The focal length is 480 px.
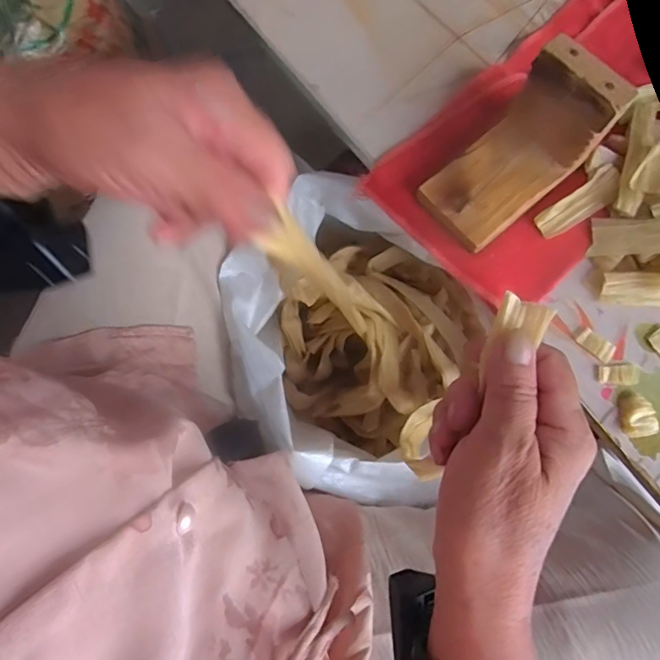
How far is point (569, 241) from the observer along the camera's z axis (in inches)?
13.27

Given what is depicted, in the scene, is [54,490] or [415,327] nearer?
[54,490]

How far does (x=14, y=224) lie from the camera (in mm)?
229

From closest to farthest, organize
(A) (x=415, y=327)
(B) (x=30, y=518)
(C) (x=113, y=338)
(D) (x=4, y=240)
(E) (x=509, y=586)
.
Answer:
(B) (x=30, y=518) < (E) (x=509, y=586) < (D) (x=4, y=240) < (C) (x=113, y=338) < (A) (x=415, y=327)

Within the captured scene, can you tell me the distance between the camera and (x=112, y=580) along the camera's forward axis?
0.153 metres

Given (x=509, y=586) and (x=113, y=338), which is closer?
(x=509, y=586)

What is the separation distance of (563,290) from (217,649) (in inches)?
11.61

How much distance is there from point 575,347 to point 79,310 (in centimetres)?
38.9

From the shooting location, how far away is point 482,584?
0.196 meters

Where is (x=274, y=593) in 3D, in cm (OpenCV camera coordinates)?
(-2.4, 11.5, 20.8)

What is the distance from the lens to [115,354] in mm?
389

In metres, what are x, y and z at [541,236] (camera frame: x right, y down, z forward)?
(0.151, -0.066, 0.340)

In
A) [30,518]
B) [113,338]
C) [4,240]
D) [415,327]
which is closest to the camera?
[30,518]

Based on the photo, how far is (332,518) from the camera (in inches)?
15.91

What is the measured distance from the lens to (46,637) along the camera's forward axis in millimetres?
131

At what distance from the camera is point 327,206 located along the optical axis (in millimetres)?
487

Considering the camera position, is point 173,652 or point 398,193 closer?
point 173,652

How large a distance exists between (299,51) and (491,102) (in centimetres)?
16.1

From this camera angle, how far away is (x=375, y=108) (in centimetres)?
37.9

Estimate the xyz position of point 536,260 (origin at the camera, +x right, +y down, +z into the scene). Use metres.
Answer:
(0.146, -0.049, 0.338)

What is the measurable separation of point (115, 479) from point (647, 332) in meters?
0.333

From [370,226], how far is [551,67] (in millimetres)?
233

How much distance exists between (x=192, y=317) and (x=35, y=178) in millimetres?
220
